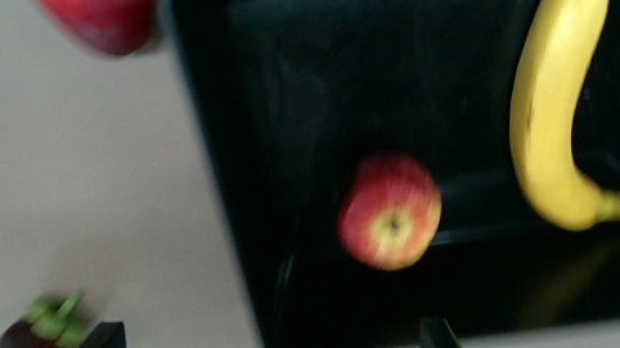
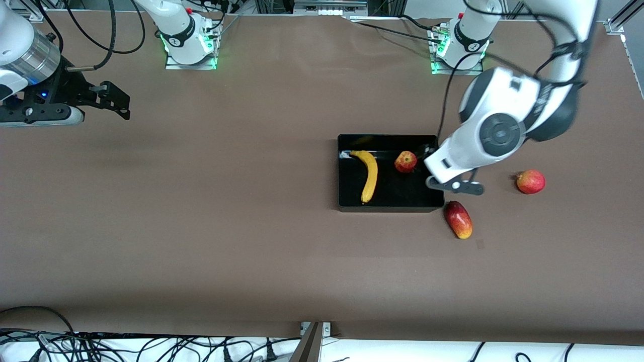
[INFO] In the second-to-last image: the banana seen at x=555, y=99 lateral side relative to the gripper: Right
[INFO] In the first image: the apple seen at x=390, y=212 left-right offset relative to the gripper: 6.3 centimetres to the right
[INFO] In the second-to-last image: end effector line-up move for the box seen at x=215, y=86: 4.3 centimetres to the left, then 8.4 centimetres up
